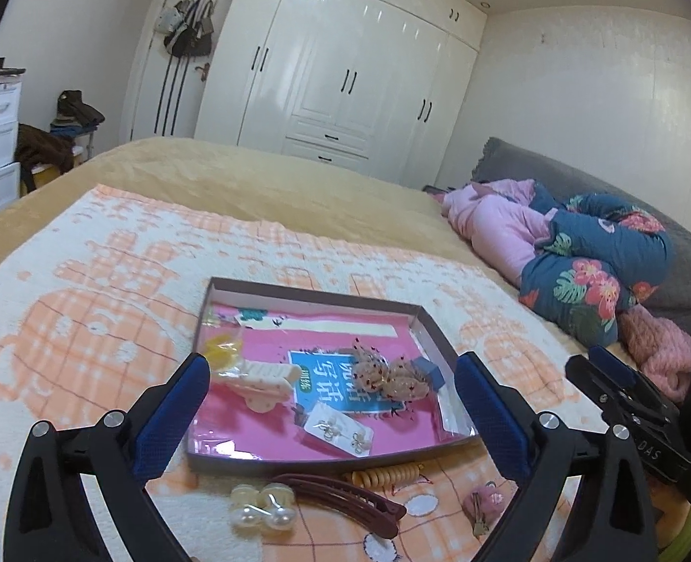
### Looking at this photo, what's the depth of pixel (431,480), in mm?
235 millimetres or so.

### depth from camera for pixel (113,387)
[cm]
Estimated at 19.8 centimetres.

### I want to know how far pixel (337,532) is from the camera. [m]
Around 0.169 metres.

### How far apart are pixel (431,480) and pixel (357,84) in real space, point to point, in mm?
About 2804 millimetres, straight-line.

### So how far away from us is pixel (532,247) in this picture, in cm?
83.2 centimetres.

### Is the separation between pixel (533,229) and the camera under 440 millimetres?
no

